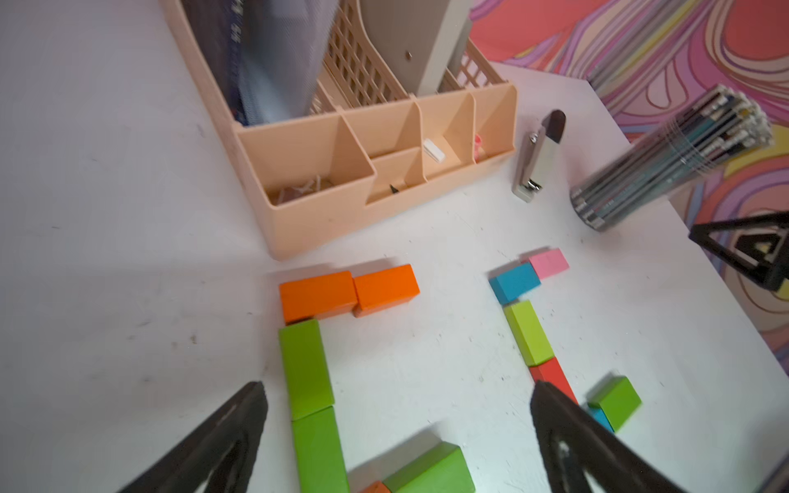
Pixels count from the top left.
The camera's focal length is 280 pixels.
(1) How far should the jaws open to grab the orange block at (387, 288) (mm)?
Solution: 30 millimetres
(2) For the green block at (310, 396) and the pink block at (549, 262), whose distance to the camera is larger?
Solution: the pink block
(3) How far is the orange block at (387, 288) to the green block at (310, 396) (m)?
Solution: 0.096 metres
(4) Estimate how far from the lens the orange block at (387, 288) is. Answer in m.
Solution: 0.243 metres
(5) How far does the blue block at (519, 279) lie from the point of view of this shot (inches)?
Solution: 12.4 inches
